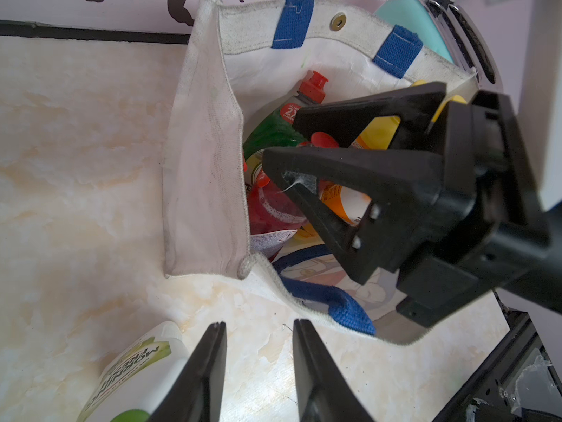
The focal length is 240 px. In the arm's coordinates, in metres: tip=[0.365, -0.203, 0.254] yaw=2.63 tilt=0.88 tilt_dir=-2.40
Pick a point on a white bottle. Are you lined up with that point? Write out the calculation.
White bottle: at (139, 377)
Spot straight below the gripper: (191, 308)
Offset right in the picture ≈ -0.047 m
Offset up in the picture ≈ -0.035 m
Picture right, in the arm's axes = (cos(yaw), sin(yaw)) = (cos(2.63), sin(2.63)) = (-0.872, 0.490)
Picture up, in the arm's axes = (-sin(yaw), cos(yaw)) = (-0.490, -0.872)
Move = offset right × picture right + offset up × picture up = -0.047 × (-0.872, 0.490) + (-0.035) × (-0.490, -0.872) = (0.058, 0.007) m
Goal = tip + move = (0.365, -0.203) + (0.058, 0.007) = (0.423, -0.196) m
Distance to move = √(0.058² + 0.007²) = 0.058 m
Lined up (within 0.02 m)? 0.058 ≥ 0.02, so no
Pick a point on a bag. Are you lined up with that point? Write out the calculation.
Bag: at (256, 47)
Spot straight below the gripper: (191, 308)
Offset right in the picture ≈ 0.006 m
Offset up in the picture ≈ 0.174 m
Picture right, in the arm's axes = (cos(yaw), sin(yaw)) = (cos(2.63), sin(2.63)) = (-0.872, 0.490)
Picture up, in the arm's axes = (-sin(yaw), cos(yaw)) = (-0.490, -0.872)
Move = offset right × picture right + offset up × picture up = 0.006 × (-0.872, 0.490) + 0.174 × (-0.490, -0.872) = (-0.090, -0.149) m
Goal = tip + move = (0.365, -0.203) + (-0.090, -0.149) = (0.275, -0.352) m
Distance to move = √((-0.090)² + (-0.149)²) = 0.174 m
Lined up (within 0.02 m)? 0.174 ≥ 0.02, so no
